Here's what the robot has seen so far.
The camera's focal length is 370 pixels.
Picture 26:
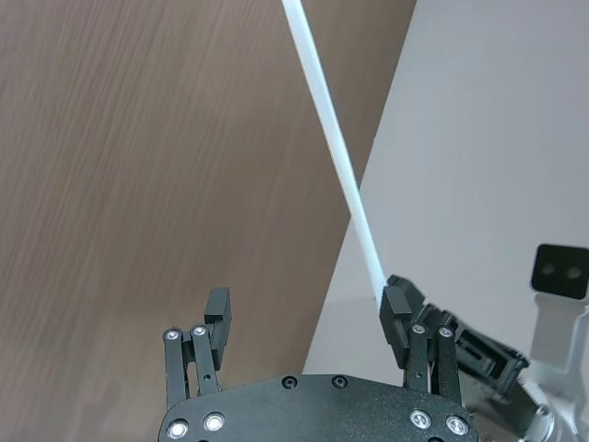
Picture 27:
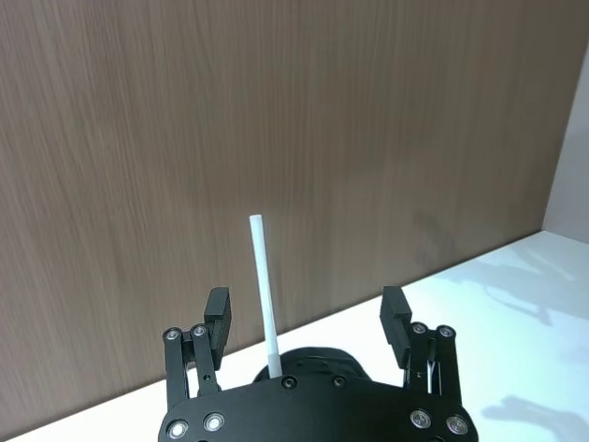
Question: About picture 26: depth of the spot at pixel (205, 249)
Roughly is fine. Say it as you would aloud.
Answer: forty-six centimetres

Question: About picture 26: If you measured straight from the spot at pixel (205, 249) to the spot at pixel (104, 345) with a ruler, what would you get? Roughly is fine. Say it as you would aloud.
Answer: fifteen centimetres

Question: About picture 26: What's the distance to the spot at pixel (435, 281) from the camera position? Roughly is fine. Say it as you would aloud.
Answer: sixty-nine centimetres

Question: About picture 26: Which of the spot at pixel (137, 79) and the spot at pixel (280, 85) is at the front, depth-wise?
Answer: the spot at pixel (137, 79)

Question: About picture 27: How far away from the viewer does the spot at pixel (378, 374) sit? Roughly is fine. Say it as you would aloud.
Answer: thirty-nine centimetres

